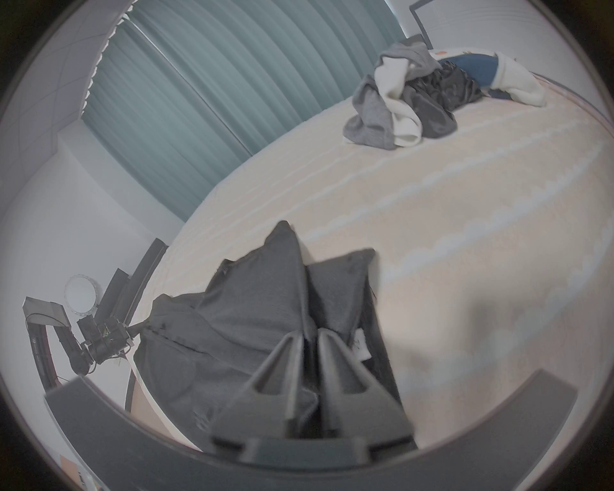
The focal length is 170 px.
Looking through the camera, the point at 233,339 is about 6.1 inches away.
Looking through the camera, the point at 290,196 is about 11.6 inches away.
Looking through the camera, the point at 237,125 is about 50.5 inches away.
